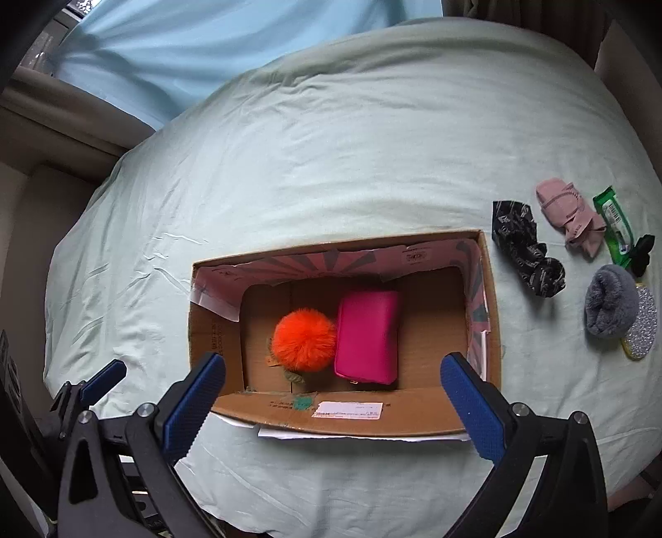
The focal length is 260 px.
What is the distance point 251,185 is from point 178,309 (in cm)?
25.2

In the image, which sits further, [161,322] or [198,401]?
[161,322]

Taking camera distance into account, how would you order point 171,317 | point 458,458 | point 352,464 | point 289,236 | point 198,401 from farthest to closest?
point 171,317, point 289,236, point 352,464, point 458,458, point 198,401

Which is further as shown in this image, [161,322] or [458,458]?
[161,322]

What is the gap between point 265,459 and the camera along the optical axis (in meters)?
0.295

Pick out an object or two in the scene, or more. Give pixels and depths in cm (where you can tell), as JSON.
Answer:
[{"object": "black scrunchie", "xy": [526, 253], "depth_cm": 20.5}, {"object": "orange pom-pom", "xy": [305, 340], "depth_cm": 25.4}, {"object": "cardboard box", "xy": [344, 404], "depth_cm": 23.4}, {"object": "pink cloth", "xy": [568, 213]}, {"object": "pink pouch", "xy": [368, 336], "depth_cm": 24.6}]

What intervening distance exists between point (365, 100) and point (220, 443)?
60.2 cm

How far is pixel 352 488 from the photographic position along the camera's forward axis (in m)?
0.247

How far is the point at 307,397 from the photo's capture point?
0.263 meters

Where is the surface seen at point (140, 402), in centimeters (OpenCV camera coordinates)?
(-42.6, 27.4, 40.5)

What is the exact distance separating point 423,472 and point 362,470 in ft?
0.251

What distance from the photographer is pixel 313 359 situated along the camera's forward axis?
25.1 centimetres

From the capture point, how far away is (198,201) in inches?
16.75

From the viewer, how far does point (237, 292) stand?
1.086 ft

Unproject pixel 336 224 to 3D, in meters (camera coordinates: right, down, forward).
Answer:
(0.008, -0.070, 0.318)

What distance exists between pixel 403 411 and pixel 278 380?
0.556 ft

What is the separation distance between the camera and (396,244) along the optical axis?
8.07 inches

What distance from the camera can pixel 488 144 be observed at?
0.851 feet
